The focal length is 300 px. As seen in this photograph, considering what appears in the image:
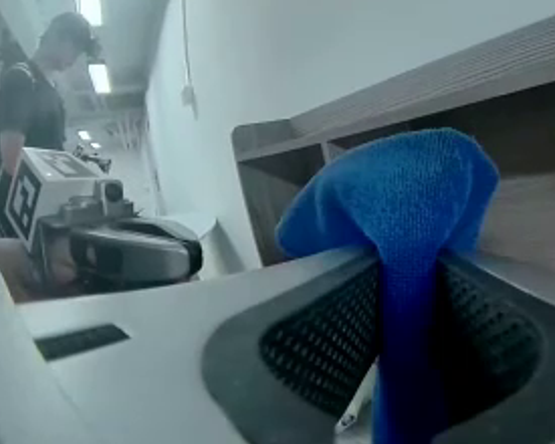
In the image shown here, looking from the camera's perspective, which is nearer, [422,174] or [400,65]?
[422,174]

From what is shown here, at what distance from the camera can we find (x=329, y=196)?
0.122 metres

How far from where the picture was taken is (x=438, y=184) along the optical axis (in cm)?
9.8

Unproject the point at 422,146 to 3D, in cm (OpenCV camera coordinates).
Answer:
(5.2, -2.6, 10.2)

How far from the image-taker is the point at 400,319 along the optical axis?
112 mm

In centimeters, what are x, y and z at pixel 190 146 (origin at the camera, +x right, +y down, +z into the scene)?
(-49.7, -39.3, 180.1)

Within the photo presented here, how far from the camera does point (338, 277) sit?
95 mm

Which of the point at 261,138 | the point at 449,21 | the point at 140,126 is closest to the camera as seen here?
the point at 449,21

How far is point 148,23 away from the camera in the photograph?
302.3 cm

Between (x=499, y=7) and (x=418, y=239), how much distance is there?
283 mm

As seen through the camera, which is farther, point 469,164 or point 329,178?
point 329,178

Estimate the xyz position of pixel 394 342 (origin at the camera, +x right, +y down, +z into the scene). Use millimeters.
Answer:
(40, 48, 116)

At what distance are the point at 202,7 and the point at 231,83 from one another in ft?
1.675

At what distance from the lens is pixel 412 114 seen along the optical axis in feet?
0.663

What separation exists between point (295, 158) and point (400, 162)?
0.543 m

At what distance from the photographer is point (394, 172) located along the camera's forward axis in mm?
107

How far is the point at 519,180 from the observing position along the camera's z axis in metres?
0.252

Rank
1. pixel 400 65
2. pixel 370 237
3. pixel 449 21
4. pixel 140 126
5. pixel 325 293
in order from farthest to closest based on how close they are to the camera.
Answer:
pixel 140 126
pixel 400 65
pixel 449 21
pixel 370 237
pixel 325 293

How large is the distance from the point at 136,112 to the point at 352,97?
5317mm

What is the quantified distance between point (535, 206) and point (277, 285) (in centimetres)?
30.0

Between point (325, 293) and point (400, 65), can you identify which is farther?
point (400, 65)

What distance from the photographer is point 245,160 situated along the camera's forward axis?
0.584 meters

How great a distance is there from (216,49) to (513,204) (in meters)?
1.100
